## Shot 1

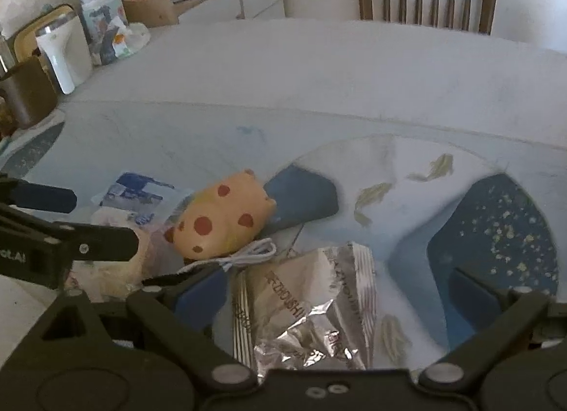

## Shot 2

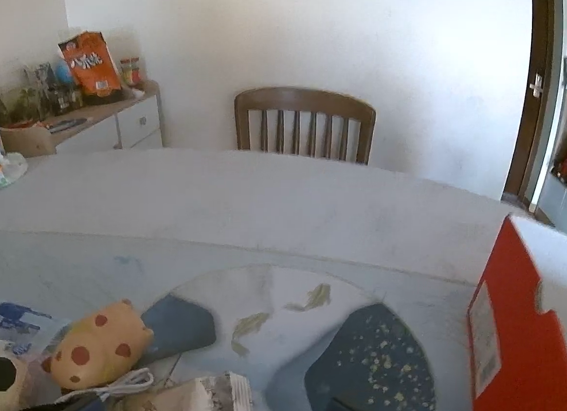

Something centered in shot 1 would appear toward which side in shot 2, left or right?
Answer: left
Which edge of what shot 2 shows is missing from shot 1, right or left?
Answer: right
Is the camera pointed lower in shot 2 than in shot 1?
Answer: no
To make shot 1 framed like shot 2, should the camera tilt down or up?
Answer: up
